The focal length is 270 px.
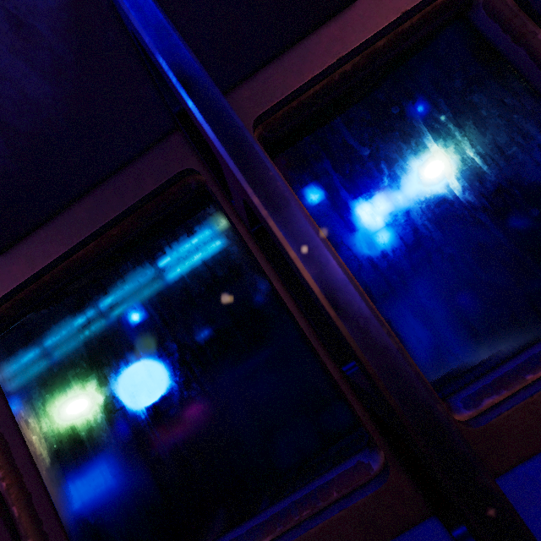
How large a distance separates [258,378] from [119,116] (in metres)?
0.97

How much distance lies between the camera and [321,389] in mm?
961

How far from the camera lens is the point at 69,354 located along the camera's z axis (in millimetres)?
1093

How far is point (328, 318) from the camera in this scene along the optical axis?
47cm

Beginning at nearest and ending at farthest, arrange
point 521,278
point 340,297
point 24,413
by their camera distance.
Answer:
point 340,297, point 521,278, point 24,413

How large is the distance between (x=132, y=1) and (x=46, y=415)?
1.38 metres

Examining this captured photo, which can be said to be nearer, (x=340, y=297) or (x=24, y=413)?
(x=340, y=297)

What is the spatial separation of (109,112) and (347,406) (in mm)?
1202

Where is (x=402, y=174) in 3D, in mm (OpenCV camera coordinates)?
(487, -353, 996)

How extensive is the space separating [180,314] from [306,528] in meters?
0.78

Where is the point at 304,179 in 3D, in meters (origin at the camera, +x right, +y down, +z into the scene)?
(0.13, -0.35, 1.04)

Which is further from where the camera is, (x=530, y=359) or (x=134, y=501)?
(x=134, y=501)

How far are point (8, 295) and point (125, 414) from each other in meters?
0.61

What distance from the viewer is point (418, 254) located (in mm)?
963

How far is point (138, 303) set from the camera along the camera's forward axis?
108 centimetres

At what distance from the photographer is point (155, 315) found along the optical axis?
1063mm

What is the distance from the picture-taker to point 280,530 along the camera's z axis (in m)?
0.84

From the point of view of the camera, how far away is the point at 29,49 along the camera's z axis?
0.62 m

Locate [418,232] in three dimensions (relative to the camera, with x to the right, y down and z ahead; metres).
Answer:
(0.53, -0.14, 0.97)

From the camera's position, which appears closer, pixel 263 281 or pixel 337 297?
pixel 337 297

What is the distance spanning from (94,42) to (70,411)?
124 cm

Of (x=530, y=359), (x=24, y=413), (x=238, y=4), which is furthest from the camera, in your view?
(x=24, y=413)

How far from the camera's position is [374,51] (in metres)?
0.95
